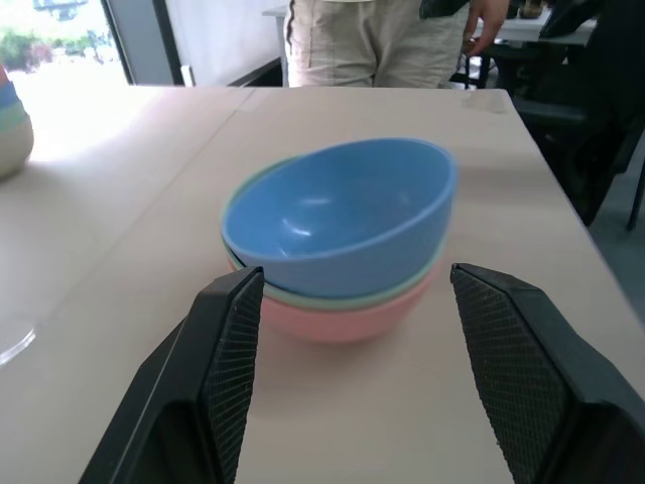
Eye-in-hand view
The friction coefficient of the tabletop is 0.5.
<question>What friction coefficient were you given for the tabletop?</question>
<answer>It is 0.5.</answer>
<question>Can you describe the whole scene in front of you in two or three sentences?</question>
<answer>A stack of blue, green and pink bowls sits on a light-coloured table between my two dark gripper fingers, with the blue bowl tilted on top. A person in beige trousers stands at the far side of the table. Bright daylight comes in from the upper left, where some greenery is visible.</answer>
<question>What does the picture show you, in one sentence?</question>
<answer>It shows a few colourful nested bowls on a pale table in front of my open gripper, with someone standing behind the table.</answer>
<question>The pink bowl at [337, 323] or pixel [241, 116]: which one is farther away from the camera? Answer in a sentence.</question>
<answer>For the pink bowl at [337, 323] versus pixel [241, 116], the deeper object is pixel [241, 116].</answer>
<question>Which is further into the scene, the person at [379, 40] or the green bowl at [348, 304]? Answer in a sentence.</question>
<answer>Of the person at [379, 40] and the green bowl at [348, 304], the one farther from the camera is the person.</answer>
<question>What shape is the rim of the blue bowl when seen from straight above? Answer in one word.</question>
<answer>Round</answer>
